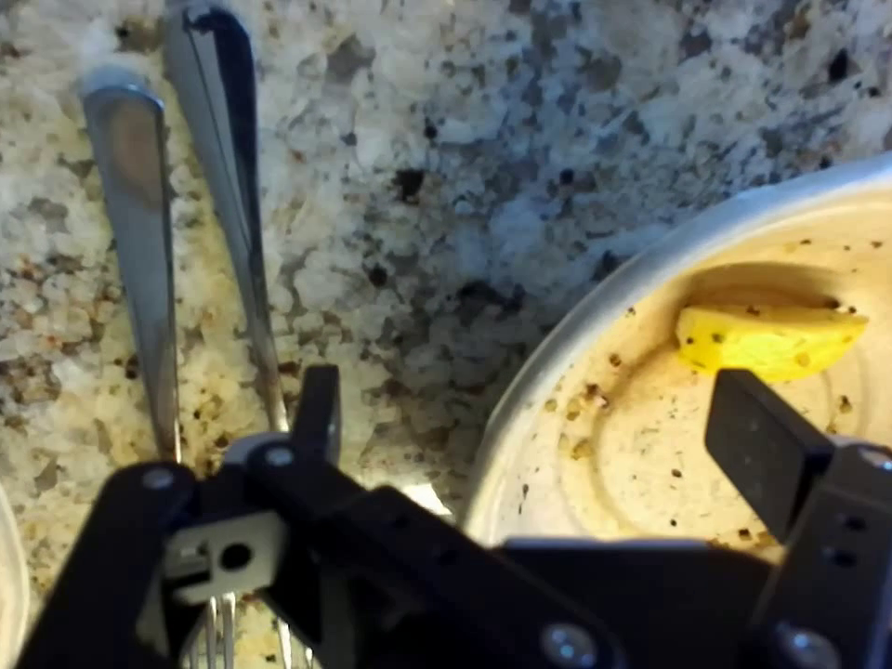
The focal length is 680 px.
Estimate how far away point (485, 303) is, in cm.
21.1
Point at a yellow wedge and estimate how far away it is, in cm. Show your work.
Location: (772, 338)
Edges: (678, 343), (852, 346)
Size in the image = √((852 − 678)² + (346 − 343)²) = 174 px
True size ≈ 4.9 cm
Depth = focal length × true size ÷ size in the image = 680 × 4.9 ÷ 174 = 19.1 cm
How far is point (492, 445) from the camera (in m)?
0.158
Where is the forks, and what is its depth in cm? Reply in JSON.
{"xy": [136, 204], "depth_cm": 18.8}
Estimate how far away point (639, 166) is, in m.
0.201
